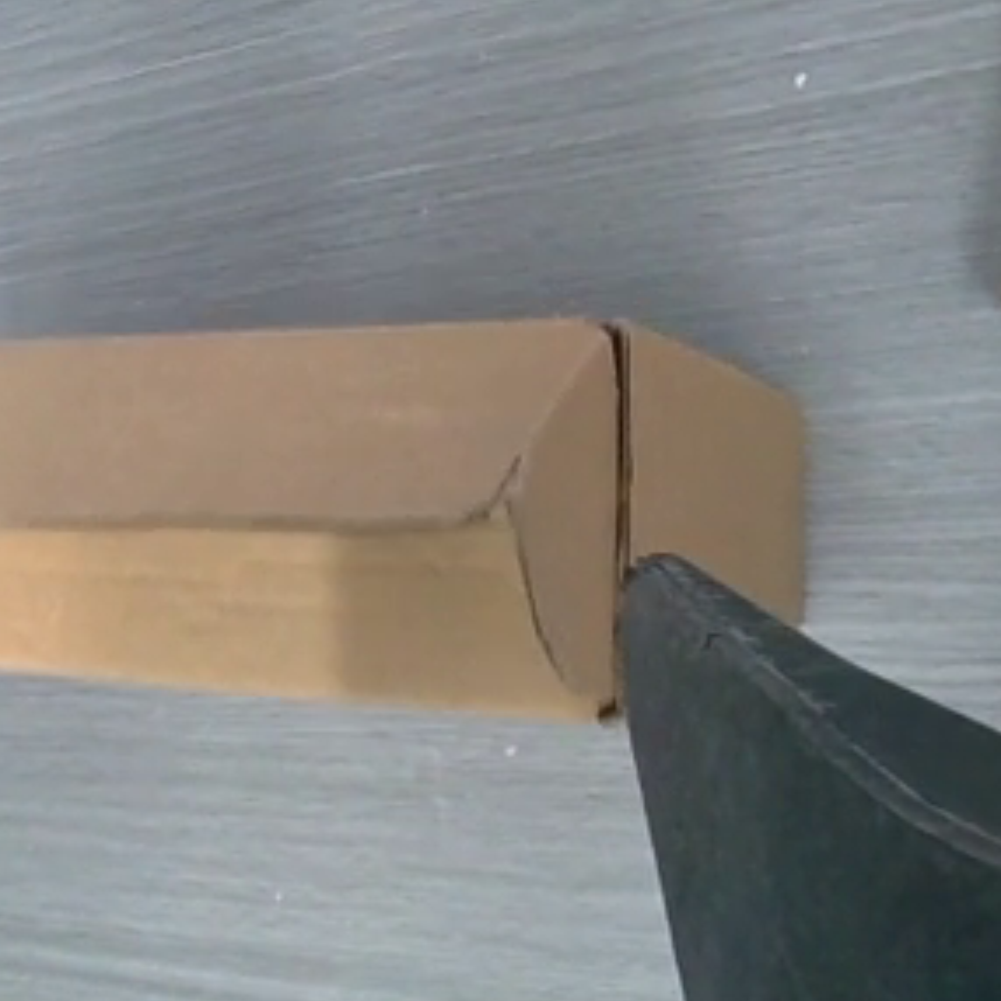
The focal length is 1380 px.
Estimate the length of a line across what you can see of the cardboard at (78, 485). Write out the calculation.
Physical size ≈ 6.0 cm
Edges: (78, 341), (78, 673)
Size in the image = 673 - 341 = 332 px
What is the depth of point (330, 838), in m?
0.42
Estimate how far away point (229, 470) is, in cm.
20.8
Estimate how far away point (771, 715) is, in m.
0.10
